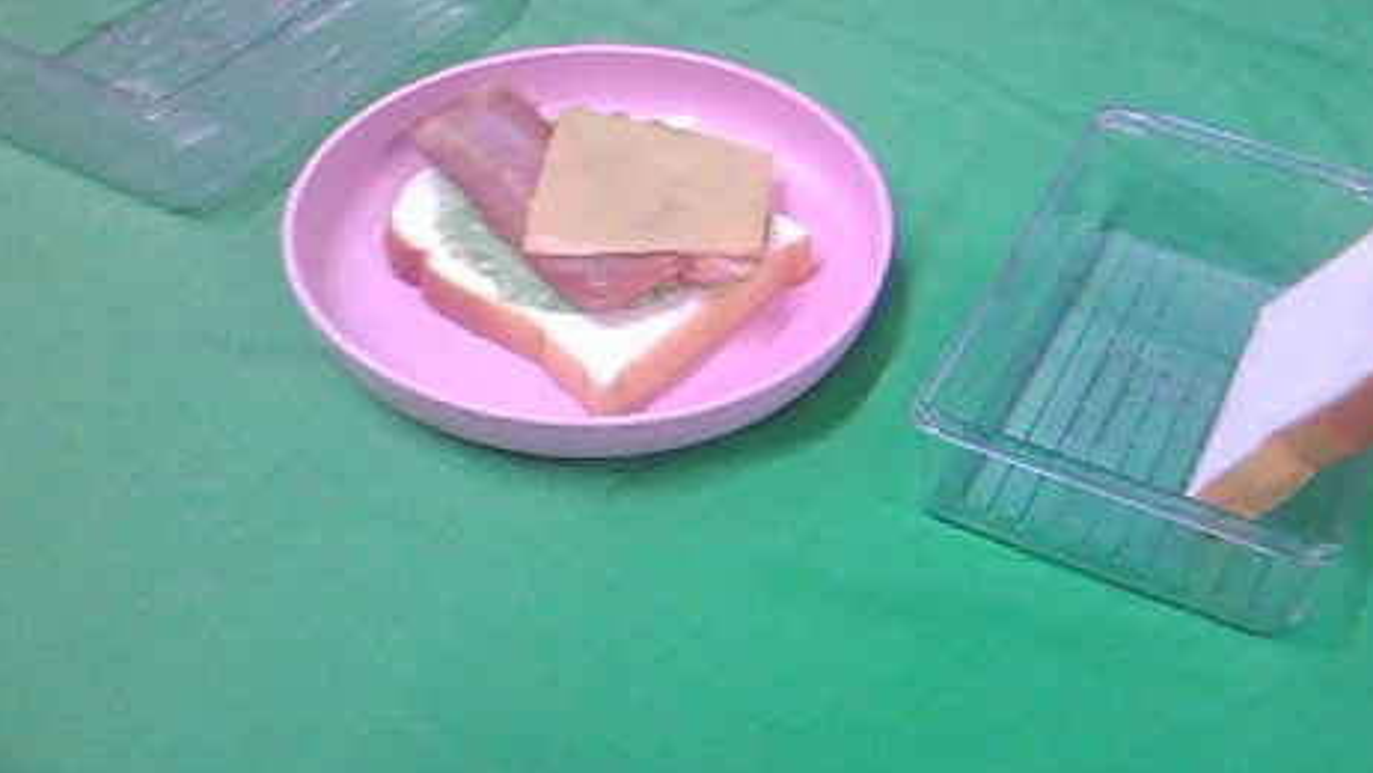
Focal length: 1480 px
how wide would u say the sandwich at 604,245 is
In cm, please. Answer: Roughly 13.3cm
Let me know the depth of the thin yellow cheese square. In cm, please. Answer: Roughly 52.2cm
